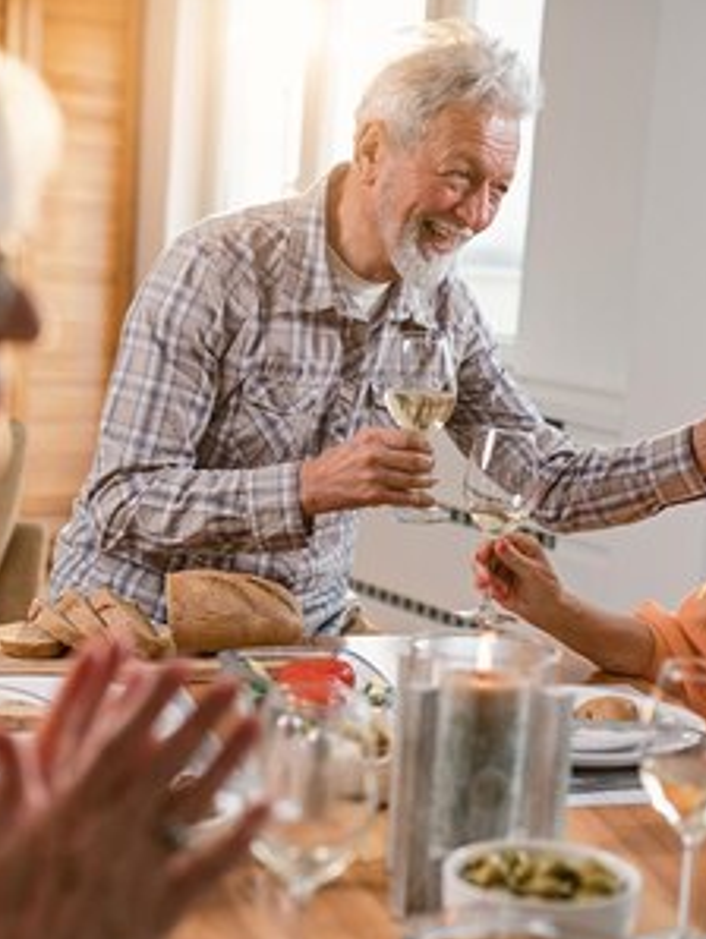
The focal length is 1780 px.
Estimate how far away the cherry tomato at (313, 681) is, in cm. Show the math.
Edges: (272, 679), (355, 679)
Actual size: about 9.2 cm
Apparent size = 355 - 272 = 83 px
Distance = focal length * actual size / apparent size = 1780 * 9.2 / 83 = 197.3 cm
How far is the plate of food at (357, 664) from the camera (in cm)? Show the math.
Edges: (221, 668), (393, 684)
Actual size: about 19.6 cm
Apparent size = sqrt((393 - 221)^2 + (684 - 668)^2) = 173 px
Distance = focal length * actual size / apparent size = 1780 * 19.6 / 173 = 201.7 cm
